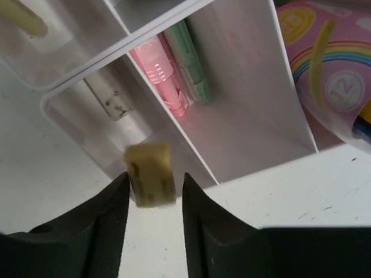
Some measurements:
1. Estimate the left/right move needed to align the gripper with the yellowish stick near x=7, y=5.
71 mm to the left.
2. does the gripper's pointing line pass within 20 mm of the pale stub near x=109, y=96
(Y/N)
N.
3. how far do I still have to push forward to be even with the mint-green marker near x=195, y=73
Around 84 mm.
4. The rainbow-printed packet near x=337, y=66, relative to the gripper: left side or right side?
Right.
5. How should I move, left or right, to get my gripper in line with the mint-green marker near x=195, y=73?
Right.
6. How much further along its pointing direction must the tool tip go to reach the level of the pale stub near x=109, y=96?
Around 72 mm.
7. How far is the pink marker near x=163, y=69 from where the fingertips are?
Around 86 mm.
